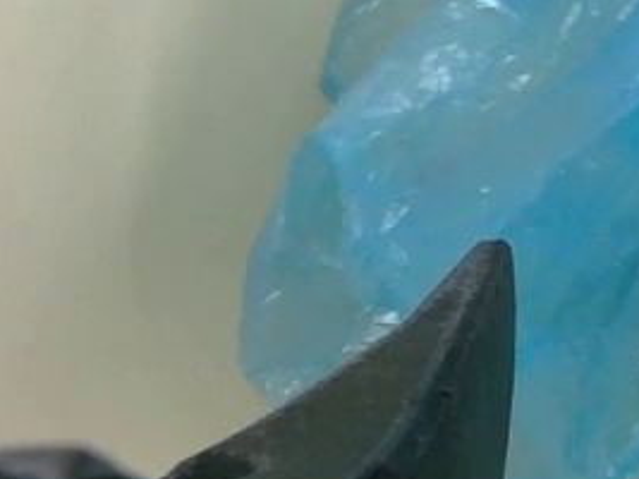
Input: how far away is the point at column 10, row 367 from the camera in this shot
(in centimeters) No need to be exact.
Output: Roughly 22 cm.
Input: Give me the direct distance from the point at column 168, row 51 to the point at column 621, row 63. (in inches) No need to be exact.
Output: About 6 in, straight-line.
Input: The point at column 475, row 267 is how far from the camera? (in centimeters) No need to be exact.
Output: Depth: 13 cm.
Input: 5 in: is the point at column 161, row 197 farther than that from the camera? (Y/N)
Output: Y
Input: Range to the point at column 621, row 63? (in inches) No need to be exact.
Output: 6 in.
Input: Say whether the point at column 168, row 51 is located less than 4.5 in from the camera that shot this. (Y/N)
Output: N
